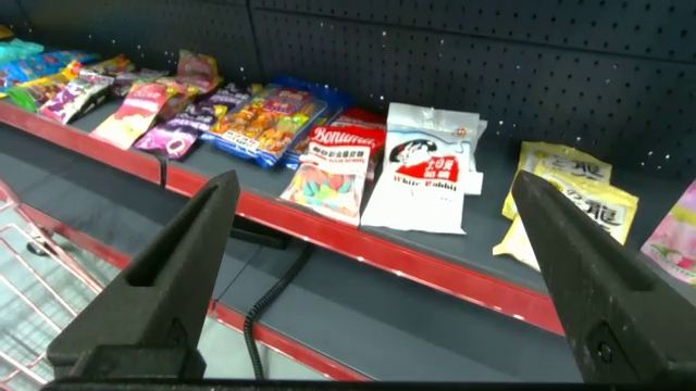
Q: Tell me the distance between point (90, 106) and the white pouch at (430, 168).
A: 0.724 m
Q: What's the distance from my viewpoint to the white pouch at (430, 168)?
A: 0.518 m
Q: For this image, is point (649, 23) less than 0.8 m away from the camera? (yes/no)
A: Yes
